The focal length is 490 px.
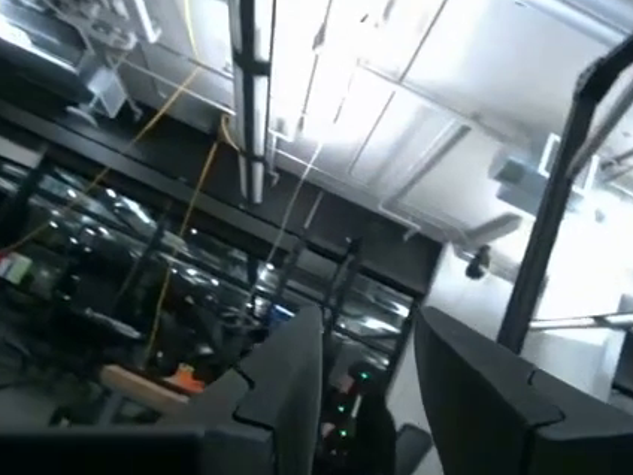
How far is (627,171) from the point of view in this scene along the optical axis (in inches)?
110.65

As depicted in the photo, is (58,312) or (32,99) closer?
(58,312)

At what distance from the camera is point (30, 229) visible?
4.440 m

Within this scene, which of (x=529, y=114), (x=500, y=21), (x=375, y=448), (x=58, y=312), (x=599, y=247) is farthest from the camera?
(x=58, y=312)

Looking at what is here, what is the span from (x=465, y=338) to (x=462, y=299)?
4.686 m

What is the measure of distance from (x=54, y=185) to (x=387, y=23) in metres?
3.510

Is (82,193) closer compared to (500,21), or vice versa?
(500,21)

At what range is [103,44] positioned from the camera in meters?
3.607

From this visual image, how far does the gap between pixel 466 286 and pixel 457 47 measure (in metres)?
2.612

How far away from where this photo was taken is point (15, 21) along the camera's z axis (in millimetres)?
3563

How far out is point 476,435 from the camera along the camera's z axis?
0.073 m

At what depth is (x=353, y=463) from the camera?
2016 mm

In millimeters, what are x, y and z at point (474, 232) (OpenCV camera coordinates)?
(1387, -46, 4229)

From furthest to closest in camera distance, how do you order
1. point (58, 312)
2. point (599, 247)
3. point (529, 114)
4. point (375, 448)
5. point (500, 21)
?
point (58, 312), point (599, 247), point (529, 114), point (500, 21), point (375, 448)

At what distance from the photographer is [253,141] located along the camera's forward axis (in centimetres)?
357.3

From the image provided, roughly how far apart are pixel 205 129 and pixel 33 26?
157.0cm

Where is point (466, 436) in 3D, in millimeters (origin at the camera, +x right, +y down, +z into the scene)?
(24, 32, 77)

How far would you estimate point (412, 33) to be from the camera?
2.528 metres

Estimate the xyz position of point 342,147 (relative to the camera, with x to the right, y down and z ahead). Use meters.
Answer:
(0.209, -0.716, 3.858)

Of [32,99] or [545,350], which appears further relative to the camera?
[32,99]

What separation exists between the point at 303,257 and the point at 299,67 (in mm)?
1984

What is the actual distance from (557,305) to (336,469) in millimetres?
2694

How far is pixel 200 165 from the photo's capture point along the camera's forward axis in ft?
15.421
